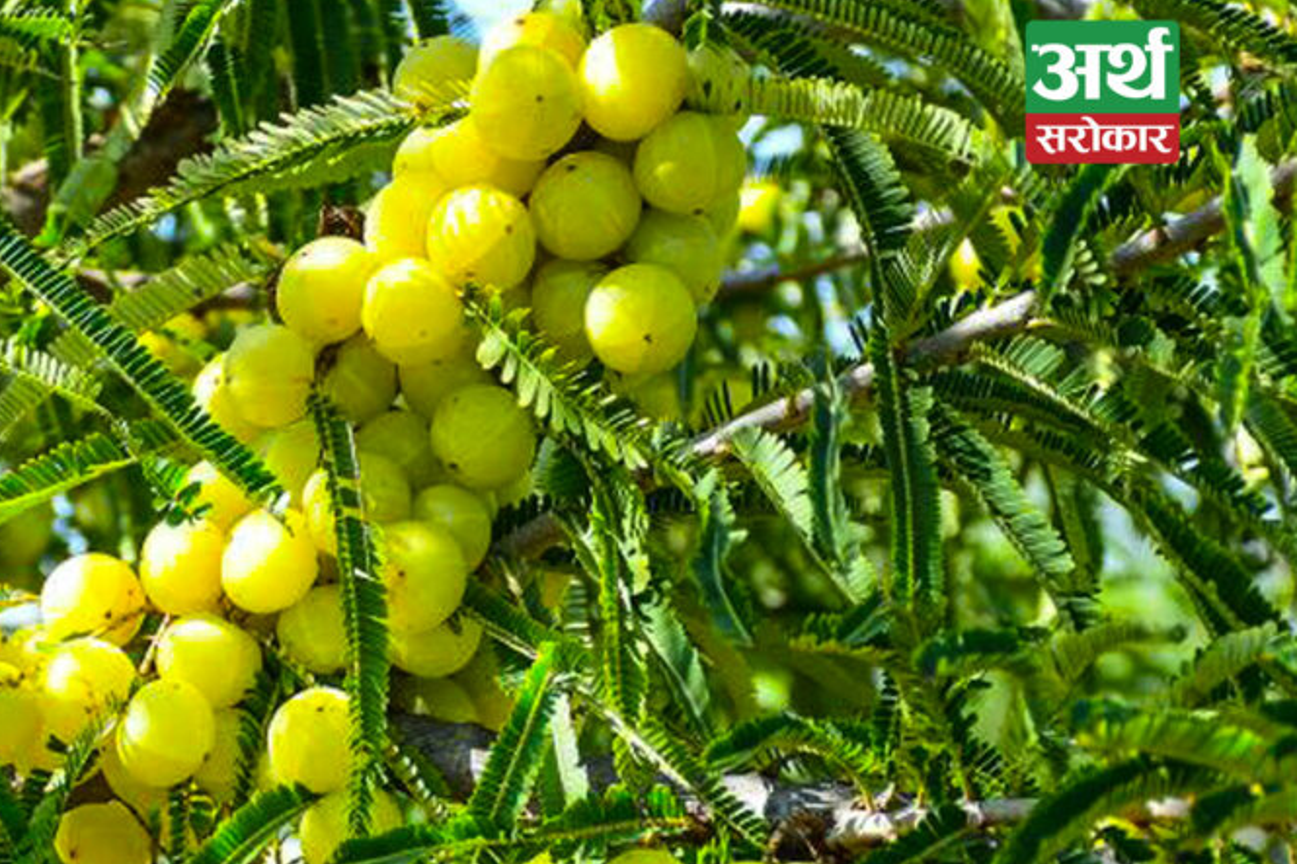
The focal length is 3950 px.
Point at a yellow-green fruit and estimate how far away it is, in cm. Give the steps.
Pixel: (584, 205)
Edges: (541, 244), (628, 168)
Apparent size = sqrt((628 - 541)^2 + (244 - 168)^2) = 116 px
Physical size ≈ 3.2 cm
Depth = focal length * physical size / apparent size = 3950 * 3.2 / 116 = 109.0 cm
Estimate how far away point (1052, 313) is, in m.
1.055
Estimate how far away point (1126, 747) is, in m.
0.883
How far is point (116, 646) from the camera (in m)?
1.134
